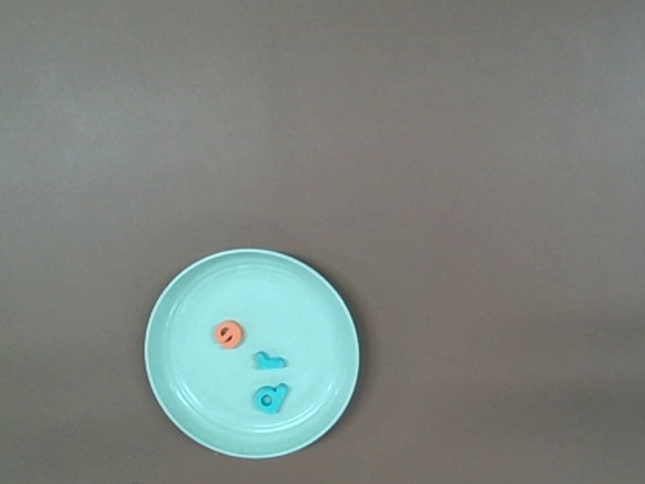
How far does the camera sit from pixel (x=139, y=344) (cm)?
58.9

the depth at pixel (x=496, y=95) (cm)?
54.2

Q: distance between pixel (x=223, y=450) and pixel (x=310, y=83) (cm)?
35.1

What's the depth of pixel (x=310, y=83) in this frame (cm)?
55.5

Please verify whether the lens is less than 80 centimetres from pixel (x=378, y=108). Answer yes or no.
yes

